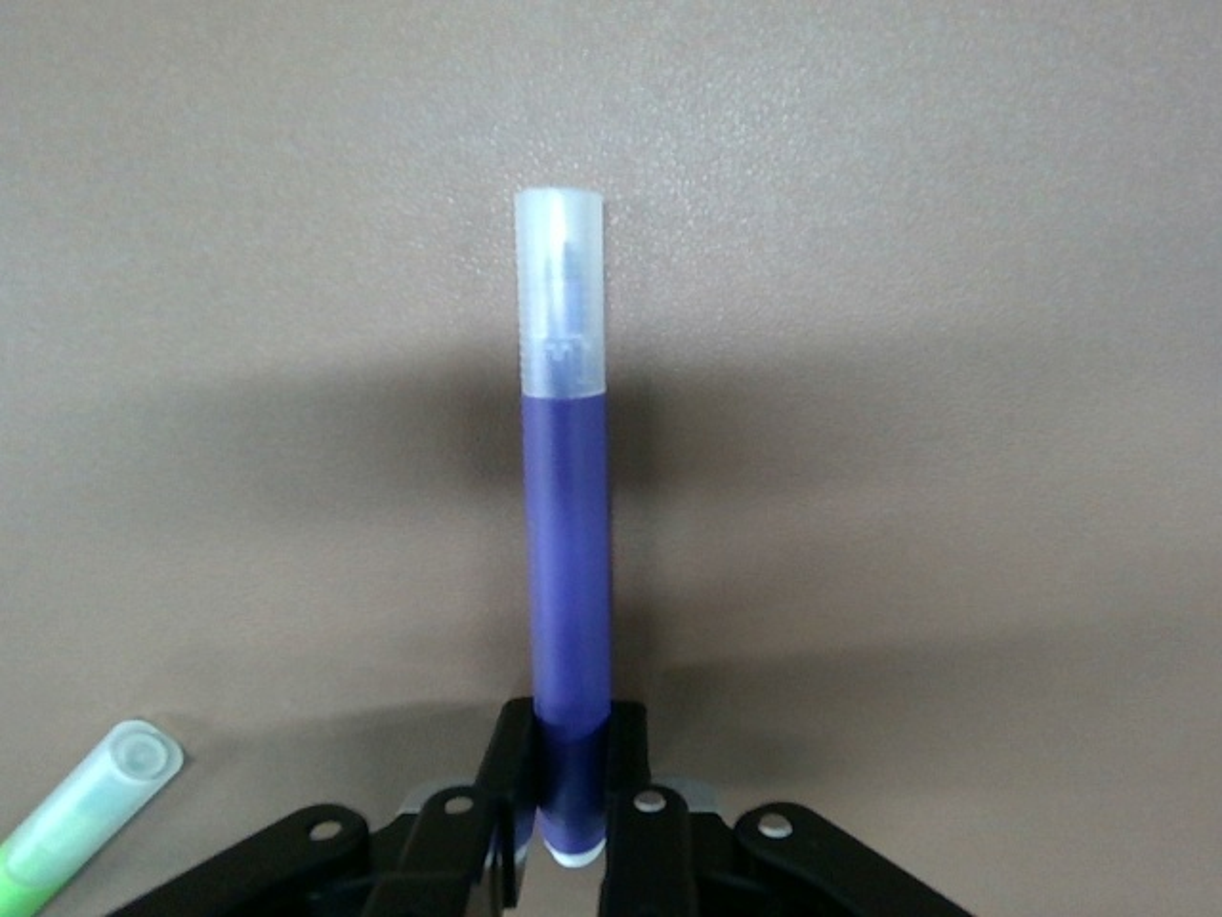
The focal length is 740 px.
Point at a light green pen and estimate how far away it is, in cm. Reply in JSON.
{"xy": [77, 824], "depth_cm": 15.1}
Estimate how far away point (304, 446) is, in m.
0.143
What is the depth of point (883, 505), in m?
0.144
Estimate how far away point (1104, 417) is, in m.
0.139
